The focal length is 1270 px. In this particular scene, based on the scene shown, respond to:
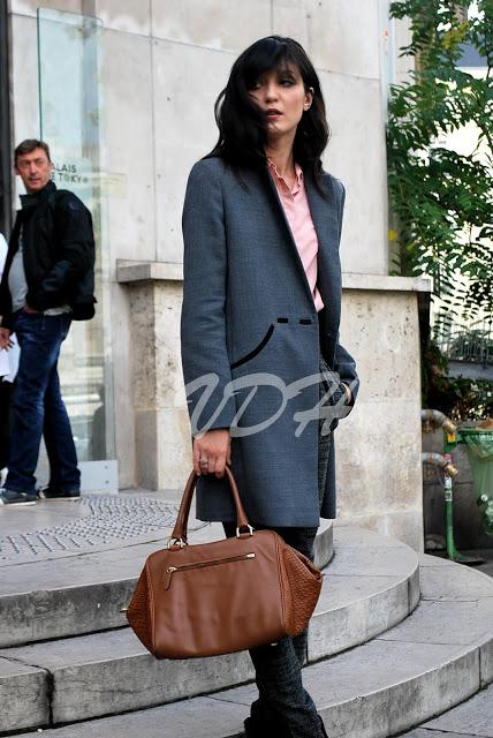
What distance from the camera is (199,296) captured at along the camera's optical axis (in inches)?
130

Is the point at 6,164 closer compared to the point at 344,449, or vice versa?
the point at 6,164

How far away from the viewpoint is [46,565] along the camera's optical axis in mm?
4902

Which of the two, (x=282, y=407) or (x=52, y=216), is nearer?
(x=282, y=407)

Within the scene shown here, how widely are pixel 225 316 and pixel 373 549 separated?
129 inches

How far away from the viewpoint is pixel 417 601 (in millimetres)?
5727

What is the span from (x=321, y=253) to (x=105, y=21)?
5.11 metres

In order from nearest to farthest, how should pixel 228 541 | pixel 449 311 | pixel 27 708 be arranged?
1. pixel 228 541
2. pixel 27 708
3. pixel 449 311

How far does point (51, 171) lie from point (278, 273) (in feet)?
14.4

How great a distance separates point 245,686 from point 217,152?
6.49 feet

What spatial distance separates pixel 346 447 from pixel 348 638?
4.27 meters

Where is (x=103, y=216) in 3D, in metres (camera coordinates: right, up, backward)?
(-0.91, 0.97, -8.06)

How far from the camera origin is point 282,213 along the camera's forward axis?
11.1ft

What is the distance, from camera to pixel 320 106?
3566mm

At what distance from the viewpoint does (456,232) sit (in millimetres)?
10422

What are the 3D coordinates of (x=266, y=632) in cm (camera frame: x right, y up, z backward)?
(5, -64, -308)

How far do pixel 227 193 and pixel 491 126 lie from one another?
7.40 metres

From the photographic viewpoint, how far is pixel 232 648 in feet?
10.2

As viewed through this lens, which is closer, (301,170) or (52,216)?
(301,170)

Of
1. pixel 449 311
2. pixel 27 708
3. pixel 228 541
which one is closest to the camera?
pixel 228 541

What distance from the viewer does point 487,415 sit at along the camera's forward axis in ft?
37.7

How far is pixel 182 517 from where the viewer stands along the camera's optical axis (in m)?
3.27

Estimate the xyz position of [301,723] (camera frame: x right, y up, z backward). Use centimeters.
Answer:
(14, -93, -333)
